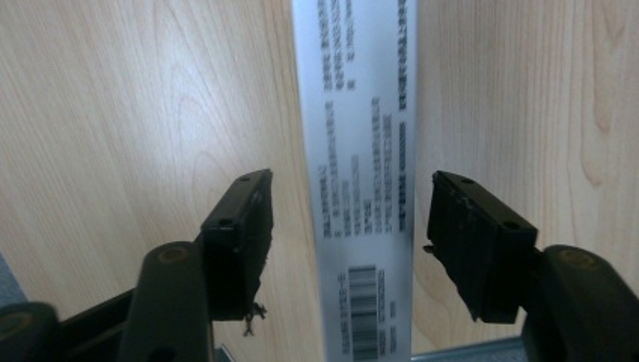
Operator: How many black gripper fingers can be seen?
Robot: Two fingers
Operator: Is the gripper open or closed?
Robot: The gripper is open.
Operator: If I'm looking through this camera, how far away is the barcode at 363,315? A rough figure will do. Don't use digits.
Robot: Ten centimetres.
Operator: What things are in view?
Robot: A long pale box with printed text and a barcode, a light wood-grain surface, and two black gripper fingers are in view.
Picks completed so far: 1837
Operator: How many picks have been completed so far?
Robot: 1837 picks
